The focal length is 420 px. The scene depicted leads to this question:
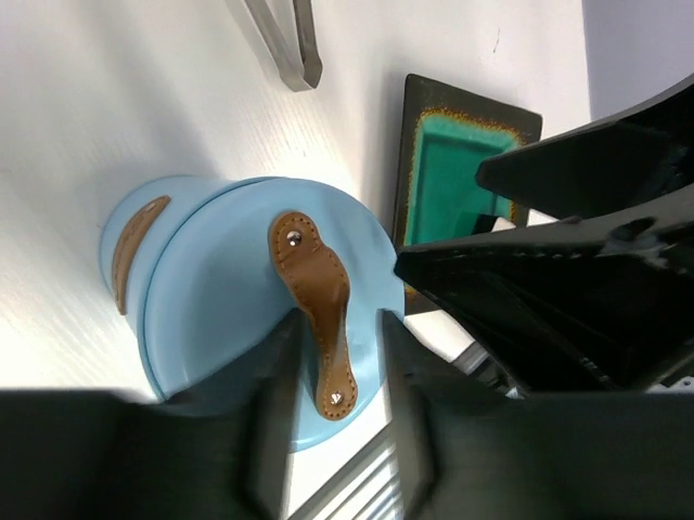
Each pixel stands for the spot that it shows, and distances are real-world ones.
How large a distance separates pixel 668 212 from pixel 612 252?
0.014 metres

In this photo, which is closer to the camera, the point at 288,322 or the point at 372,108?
the point at 288,322

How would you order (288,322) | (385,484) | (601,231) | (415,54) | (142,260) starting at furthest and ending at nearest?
(385,484)
(415,54)
(142,260)
(288,322)
(601,231)

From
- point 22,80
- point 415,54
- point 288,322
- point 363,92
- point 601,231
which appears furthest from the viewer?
point 415,54

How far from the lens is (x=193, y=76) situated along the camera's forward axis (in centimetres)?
26.9

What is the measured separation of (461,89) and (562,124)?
0.755 ft

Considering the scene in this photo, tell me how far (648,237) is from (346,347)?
102mm

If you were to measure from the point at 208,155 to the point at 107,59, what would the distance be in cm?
7.7

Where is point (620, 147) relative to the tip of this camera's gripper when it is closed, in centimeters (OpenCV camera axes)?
(11.4, -6.7, 2.3)

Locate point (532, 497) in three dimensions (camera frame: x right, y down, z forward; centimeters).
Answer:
(1.9, 2.4, 4.4)

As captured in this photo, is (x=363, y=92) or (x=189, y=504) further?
(x=363, y=92)

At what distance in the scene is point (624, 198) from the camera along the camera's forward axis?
182mm

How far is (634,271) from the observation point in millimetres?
104

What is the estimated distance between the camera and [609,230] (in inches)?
4.09

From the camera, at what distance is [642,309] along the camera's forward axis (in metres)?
0.108

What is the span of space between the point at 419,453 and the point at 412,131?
12.28 inches

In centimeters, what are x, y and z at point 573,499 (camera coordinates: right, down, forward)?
(1.9, 2.1, 3.6)

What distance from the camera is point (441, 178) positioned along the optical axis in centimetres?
40.6

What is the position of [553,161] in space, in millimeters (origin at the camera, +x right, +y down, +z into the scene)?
(93, -46, 191)

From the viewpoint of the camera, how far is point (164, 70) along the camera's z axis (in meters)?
0.259

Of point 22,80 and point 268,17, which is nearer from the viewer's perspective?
point 22,80

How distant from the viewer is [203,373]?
0.453ft

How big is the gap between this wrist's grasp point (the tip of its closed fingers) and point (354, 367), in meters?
0.033

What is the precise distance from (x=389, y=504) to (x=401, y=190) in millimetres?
349

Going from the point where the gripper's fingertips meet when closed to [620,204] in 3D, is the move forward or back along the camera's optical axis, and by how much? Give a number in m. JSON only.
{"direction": "forward", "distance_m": 0.034}

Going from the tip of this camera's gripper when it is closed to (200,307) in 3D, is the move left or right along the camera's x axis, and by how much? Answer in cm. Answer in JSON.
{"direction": "left", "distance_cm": 4.5}

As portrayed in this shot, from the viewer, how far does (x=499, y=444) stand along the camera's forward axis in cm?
4.8
